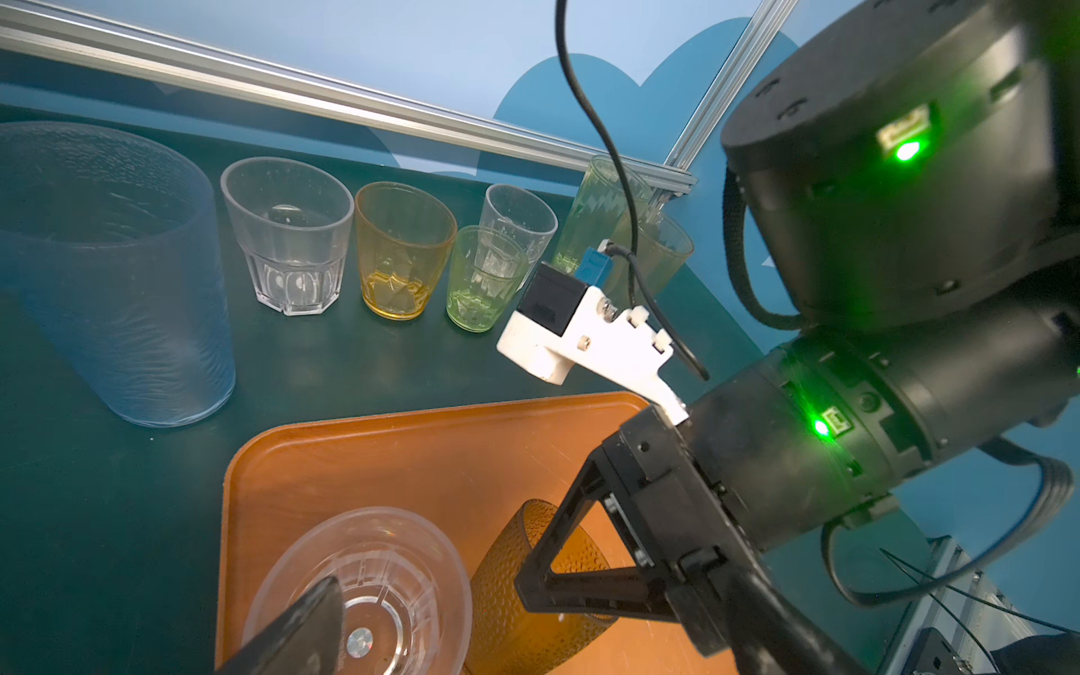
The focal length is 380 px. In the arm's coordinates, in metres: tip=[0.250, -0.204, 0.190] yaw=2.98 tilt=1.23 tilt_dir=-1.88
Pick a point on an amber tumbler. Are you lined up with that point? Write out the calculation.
Amber tumbler: pixel (508, 643)
Where the gripper would land, going straight down: (434, 655)
Error right in the image: about 0.038 m
Error up in the image: about 0.008 m
Image right, in the arm's axes = (cos(yaw), sin(yaw)) = (cos(2.98), sin(2.98)) = (-0.987, 0.161)
Image up, in the arm's axes = (-sin(yaw), cos(yaw)) = (-0.161, -0.987)
Move = error right * image right + error up * image up = 0.038 * (-0.987, 0.161) + 0.008 * (-0.161, -0.987) = (-0.039, -0.002) m
Target = tip + move = (0.250, -0.204) + (-0.039, -0.002) = (0.211, -0.206) m
Length of the move = sqrt((-0.039)^2 + (-0.002)^2) = 0.039 m
Lined up (within 0.02 m)? 0.039 >= 0.02, so no
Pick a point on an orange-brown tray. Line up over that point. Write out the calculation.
Orange-brown tray: pixel (455, 465)
Where the gripper would land, going straight down: (434, 655)
Error right in the image: about 0.011 m
Error up in the image: about 0.123 m
Image right, in the arm's axes = (cos(yaw), sin(yaw)) = (cos(2.98), sin(2.98)) = (-0.987, 0.161)
Image up, in the arm's axes = (-sin(yaw), cos(yaw)) = (-0.161, -0.987)
Move = error right * image right + error up * image up = 0.011 * (-0.987, 0.161) + 0.123 * (-0.161, -0.987) = (-0.031, -0.120) m
Target = tip + move = (0.250, -0.204) + (-0.031, -0.120) = (0.219, -0.324) m
Length of the move = sqrt((-0.031)^2 + (-0.120)^2) = 0.124 m
Lined up before the move (within 0.02 m)? 0.124 >= 0.02, so no
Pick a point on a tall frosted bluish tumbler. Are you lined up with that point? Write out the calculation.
Tall frosted bluish tumbler: pixel (107, 202)
Where the gripper would land, going straight down: (434, 655)
Error right in the image: about -0.204 m
Error up in the image: about 0.166 m
Image right, in the arm's axes = (cos(yaw), sin(yaw)) = (cos(2.98), sin(2.98)) = (-0.987, 0.161)
Image up, in the arm's axes = (-sin(yaw), cos(yaw)) = (-0.161, -0.987)
Move = error right * image right + error up * image up = -0.204 * (-0.987, 0.161) + 0.166 * (-0.161, -0.987) = (0.175, -0.197) m
Target = tip + move = (0.250, -0.204) + (0.175, -0.197) = (0.425, -0.401) m
Length of the move = sqrt(0.175^2 + (-0.197)^2) = 0.264 m
Lined up (within 0.02 m)? 0.264 >= 0.02, so no
